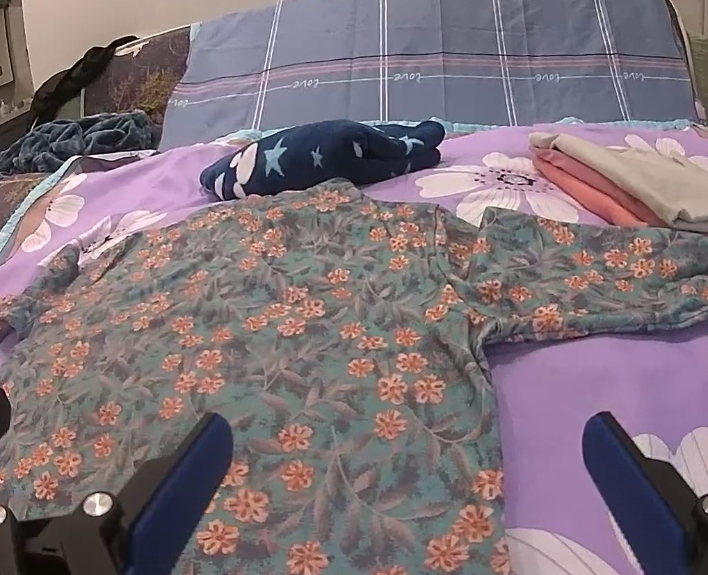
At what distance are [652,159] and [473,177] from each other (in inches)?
9.68

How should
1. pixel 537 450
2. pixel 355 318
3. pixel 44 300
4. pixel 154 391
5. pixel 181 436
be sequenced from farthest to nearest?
pixel 44 300 → pixel 355 318 → pixel 154 391 → pixel 181 436 → pixel 537 450

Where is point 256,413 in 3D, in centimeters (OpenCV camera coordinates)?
(-5.7, 7.2, 23.7)

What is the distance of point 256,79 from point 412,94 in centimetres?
40.6

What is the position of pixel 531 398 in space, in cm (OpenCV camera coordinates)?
(9.5, 6.0, 21.2)

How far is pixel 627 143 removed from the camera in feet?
1.962

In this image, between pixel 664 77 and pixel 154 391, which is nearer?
pixel 154 391

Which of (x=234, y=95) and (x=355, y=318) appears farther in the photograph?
(x=234, y=95)

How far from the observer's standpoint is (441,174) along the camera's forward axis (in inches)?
19.50

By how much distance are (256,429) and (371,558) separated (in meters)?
0.099

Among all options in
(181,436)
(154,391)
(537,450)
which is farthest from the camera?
(154,391)

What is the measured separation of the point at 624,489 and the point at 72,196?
0.908 metres

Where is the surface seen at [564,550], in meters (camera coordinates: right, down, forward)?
(0.089, 0.116, 0.145)

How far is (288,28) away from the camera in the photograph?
1017 mm

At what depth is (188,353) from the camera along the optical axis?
0.949 feet

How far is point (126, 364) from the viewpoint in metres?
0.282

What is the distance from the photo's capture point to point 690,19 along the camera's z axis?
0.913 metres

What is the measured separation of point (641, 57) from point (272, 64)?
0.997 metres

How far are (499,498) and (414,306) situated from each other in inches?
6.37

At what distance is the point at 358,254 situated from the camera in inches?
14.74

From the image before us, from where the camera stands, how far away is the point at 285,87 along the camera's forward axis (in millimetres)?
985

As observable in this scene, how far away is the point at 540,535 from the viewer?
0.154 metres

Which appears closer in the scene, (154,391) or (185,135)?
(154,391)
